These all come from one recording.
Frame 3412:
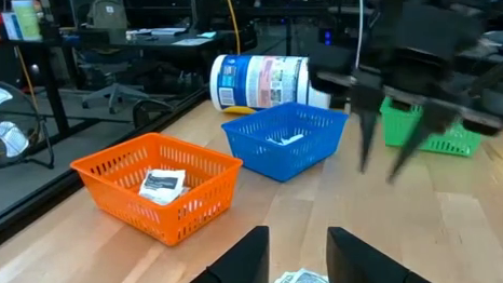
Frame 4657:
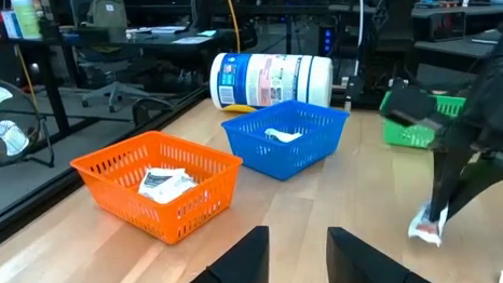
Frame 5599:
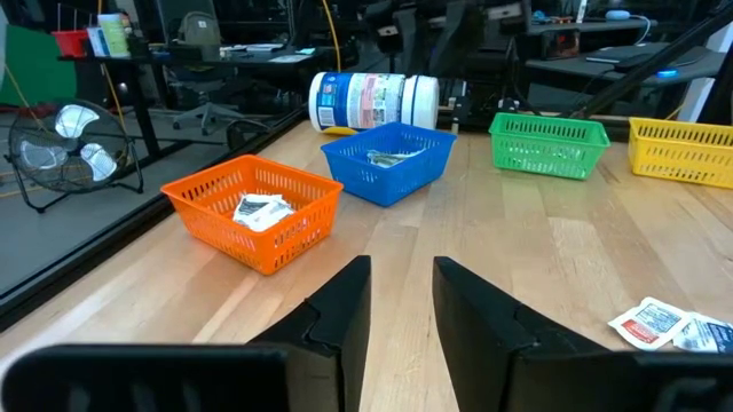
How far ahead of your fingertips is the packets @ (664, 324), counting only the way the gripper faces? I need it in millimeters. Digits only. 139
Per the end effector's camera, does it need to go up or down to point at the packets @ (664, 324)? down
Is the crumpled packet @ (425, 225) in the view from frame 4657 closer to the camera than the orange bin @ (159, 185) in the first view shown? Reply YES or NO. YES
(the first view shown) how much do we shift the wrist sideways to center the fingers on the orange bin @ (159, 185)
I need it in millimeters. left 131
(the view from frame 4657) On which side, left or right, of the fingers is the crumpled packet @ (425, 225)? right
